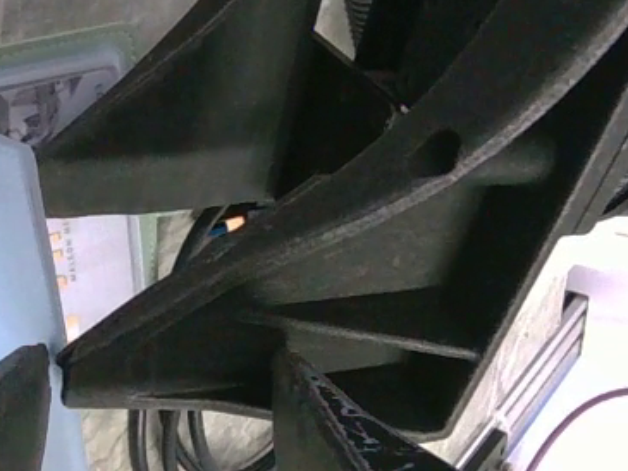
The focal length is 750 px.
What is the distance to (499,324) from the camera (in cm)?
14.8

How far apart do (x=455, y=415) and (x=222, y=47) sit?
10.3cm

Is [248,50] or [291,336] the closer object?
[291,336]

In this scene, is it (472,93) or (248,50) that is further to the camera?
(248,50)

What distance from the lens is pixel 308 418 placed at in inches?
4.18

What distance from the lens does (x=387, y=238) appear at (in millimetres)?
143

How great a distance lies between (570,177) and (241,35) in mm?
92

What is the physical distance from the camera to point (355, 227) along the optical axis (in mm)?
131

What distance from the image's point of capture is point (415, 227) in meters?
0.144

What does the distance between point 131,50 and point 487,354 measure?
13.8 cm

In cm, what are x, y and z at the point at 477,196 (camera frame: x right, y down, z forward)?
(3.0, -0.7, 14.6)

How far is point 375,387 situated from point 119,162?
0.286 feet

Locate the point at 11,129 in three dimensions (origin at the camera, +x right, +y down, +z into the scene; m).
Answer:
(-0.082, -0.029, 0.192)

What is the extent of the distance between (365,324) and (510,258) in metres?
0.029

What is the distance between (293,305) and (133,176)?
75 millimetres

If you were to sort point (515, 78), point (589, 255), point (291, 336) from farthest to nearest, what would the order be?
1. point (589, 255)
2. point (291, 336)
3. point (515, 78)

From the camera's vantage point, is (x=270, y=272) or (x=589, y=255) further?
(x=589, y=255)

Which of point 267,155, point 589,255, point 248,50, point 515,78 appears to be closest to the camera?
point 515,78

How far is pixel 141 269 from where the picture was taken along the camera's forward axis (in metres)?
0.246

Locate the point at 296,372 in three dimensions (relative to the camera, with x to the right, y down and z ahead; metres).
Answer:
(-0.003, 0.023, 0.127)

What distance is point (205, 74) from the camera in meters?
0.189

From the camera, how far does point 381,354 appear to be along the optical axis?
162 mm

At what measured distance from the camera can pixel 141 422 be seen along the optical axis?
26.0cm
